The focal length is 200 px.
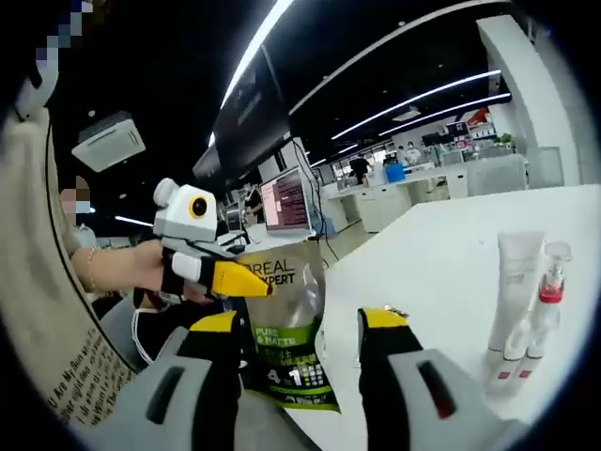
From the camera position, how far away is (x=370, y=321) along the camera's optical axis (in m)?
0.086

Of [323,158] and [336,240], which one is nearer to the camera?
[336,240]

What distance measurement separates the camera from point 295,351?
12.9 centimetres

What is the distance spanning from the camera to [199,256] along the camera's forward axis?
164 millimetres

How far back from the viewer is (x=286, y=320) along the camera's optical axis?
0.450 feet

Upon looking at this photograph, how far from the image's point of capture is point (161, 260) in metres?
0.194

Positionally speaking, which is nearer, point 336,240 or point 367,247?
point 367,247

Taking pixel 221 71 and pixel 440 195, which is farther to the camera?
pixel 440 195

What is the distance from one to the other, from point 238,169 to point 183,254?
693 mm

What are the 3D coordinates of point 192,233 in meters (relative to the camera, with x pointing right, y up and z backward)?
(-0.126, -0.010, -0.213)

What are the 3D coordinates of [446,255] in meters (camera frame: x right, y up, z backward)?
(0.411, -0.084, -0.432)

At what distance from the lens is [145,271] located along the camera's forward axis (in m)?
0.193

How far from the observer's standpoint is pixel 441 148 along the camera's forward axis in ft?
11.852

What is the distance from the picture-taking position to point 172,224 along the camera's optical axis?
18.9 centimetres

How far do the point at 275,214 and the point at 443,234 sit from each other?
2.216 feet

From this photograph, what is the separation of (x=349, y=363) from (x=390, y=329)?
26.1 cm

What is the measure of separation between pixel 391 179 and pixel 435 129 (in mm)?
3257
